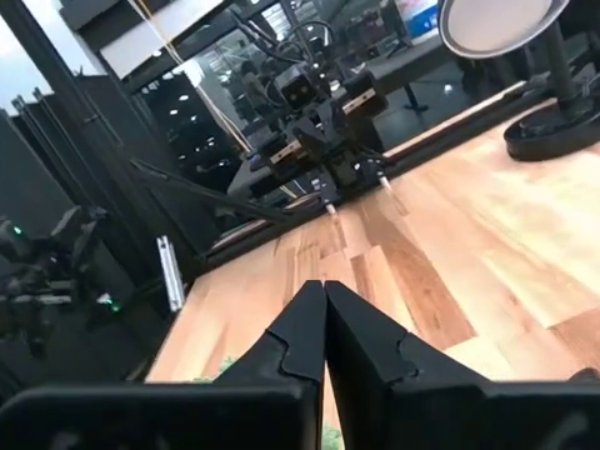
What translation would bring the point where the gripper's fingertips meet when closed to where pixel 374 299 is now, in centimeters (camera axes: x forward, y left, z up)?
(33.9, -7.4, -6.3)

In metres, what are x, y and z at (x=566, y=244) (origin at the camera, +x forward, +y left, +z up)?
(0.373, -0.244, -0.018)

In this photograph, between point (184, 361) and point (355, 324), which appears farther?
point (184, 361)

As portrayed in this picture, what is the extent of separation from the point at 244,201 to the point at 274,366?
749 millimetres

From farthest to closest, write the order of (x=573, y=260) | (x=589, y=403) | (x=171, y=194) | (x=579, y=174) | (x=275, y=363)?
(x=171, y=194), (x=579, y=174), (x=573, y=260), (x=275, y=363), (x=589, y=403)

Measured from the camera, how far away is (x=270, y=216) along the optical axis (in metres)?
0.809

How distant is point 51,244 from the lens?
843mm

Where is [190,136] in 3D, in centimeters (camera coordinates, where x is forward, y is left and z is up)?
(332.3, 90.7, 72.9)

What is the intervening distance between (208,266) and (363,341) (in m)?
0.800

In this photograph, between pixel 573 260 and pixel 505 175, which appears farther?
pixel 505 175

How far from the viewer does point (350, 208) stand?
739 millimetres

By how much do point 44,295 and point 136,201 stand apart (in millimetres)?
320

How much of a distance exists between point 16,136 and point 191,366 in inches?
103.30

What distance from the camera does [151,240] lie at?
801 millimetres

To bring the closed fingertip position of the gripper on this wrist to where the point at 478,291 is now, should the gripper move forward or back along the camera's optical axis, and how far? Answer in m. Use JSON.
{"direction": "forward", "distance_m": 0.267}

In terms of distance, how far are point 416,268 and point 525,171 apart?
0.210 metres

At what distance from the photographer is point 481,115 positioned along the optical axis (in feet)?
2.511

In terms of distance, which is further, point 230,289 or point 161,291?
point 161,291

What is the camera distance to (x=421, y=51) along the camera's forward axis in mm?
1127

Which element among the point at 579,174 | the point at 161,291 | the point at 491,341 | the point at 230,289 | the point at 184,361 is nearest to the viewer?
the point at 491,341

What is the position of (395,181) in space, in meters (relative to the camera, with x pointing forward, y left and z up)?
(0.746, -0.175, 0.079)

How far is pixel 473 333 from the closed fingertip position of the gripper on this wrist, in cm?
27.1

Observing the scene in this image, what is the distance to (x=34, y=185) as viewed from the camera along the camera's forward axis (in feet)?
7.929

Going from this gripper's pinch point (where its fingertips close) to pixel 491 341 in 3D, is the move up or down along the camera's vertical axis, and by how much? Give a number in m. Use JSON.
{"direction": "down", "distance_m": 0.072}

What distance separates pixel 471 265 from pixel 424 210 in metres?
0.177

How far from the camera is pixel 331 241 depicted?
0.649 meters

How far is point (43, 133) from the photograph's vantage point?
8.516 feet
